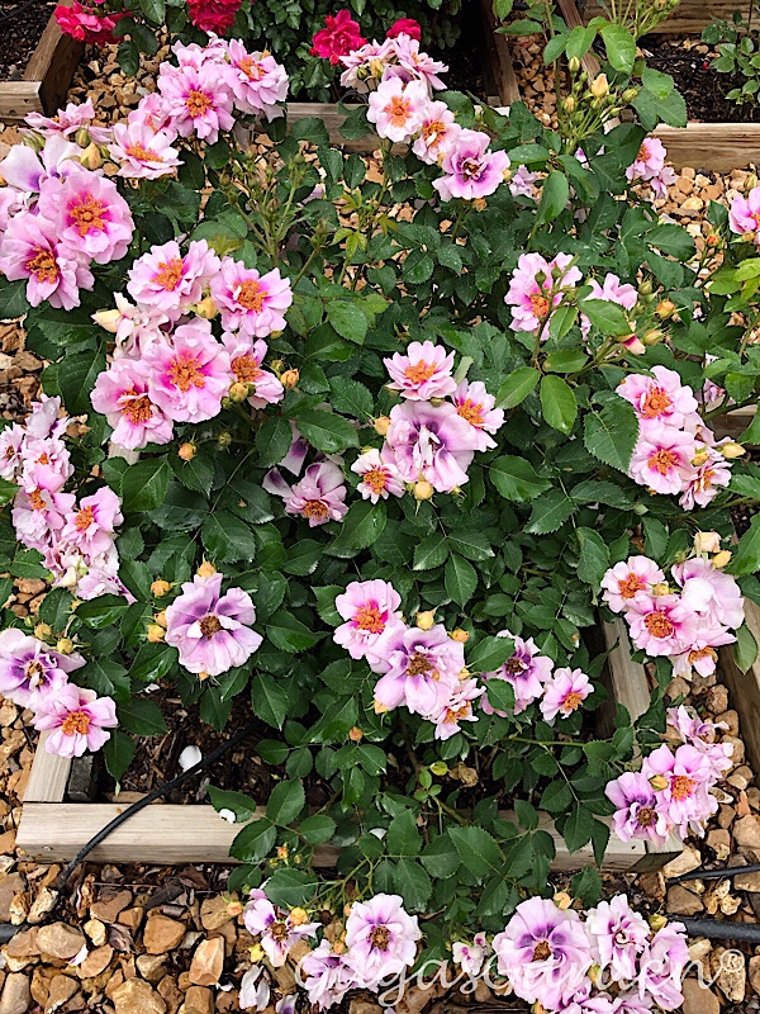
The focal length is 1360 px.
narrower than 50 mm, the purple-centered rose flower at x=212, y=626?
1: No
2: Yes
1
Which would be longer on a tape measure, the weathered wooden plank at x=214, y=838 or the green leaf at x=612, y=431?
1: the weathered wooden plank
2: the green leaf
1
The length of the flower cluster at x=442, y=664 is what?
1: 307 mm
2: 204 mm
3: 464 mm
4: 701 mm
2
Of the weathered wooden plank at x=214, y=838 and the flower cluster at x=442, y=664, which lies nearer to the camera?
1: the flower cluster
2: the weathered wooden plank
1
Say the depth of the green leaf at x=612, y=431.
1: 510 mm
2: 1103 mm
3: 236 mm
2
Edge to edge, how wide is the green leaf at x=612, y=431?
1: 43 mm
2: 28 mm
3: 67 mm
1
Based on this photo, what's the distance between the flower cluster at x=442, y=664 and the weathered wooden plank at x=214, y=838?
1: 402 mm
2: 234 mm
1
